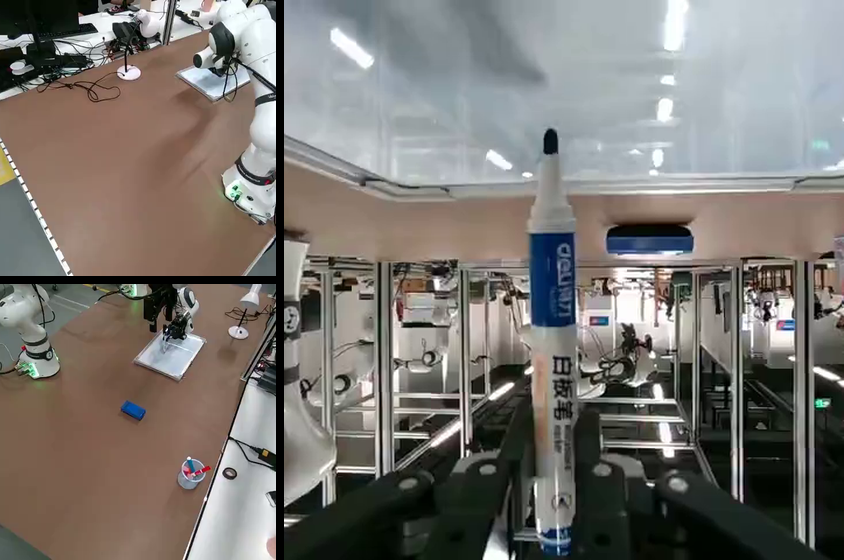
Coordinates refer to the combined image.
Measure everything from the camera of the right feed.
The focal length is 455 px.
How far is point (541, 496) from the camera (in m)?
0.140
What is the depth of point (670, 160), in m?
0.225
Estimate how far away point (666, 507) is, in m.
0.099
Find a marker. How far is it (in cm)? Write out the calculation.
Pixel: (551, 349)
Edge pixels: (532, 342), (575, 341)
Size in pixels = sqrt((575 - 532)**2 + (342 - 341)**2) = 43 px
Real size ~ 1.3 cm
Depth = focal length * real size / size in pixels = 455 * 1.3 / 43 = 13.8 cm
